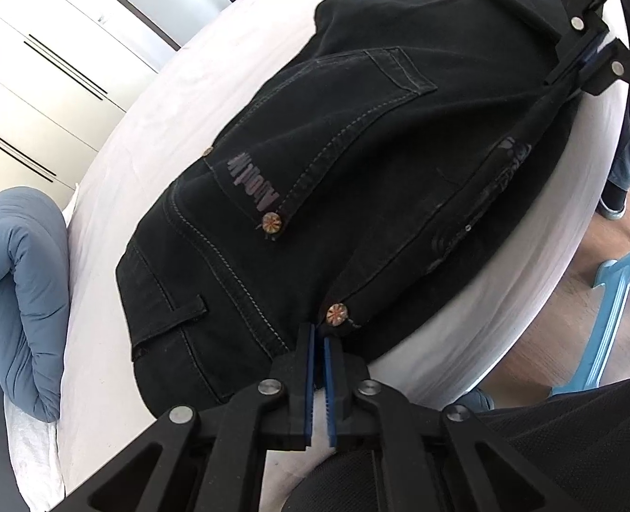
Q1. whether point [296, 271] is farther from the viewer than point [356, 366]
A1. yes

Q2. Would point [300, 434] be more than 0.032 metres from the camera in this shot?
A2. yes

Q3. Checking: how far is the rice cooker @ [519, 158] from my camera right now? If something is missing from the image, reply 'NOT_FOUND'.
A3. NOT_FOUND

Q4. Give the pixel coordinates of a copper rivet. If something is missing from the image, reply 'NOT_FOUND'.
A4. [336, 312]

